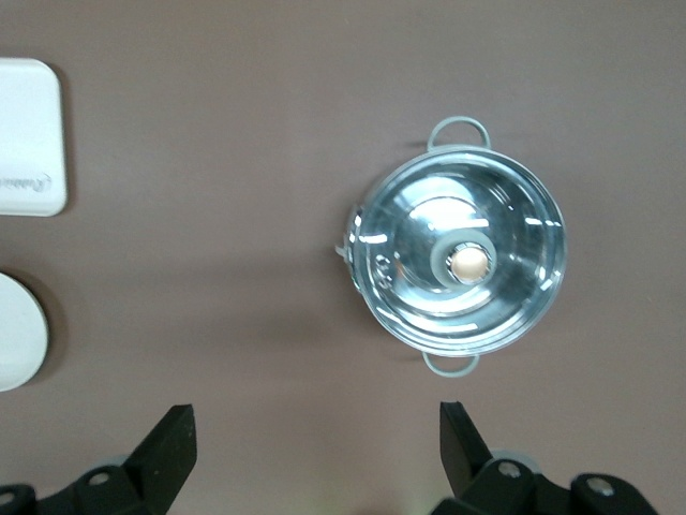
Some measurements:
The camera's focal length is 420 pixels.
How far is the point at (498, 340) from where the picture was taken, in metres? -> Its depth is about 0.502 metres.
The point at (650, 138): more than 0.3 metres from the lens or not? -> yes
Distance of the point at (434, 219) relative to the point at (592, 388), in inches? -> ~14.3 inches
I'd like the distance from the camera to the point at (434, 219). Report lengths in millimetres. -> Approximately 542 millimetres.
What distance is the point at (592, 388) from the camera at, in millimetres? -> Its depth is about 620 millimetres.
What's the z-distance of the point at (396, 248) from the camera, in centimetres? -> That's 53.6 centimetres.
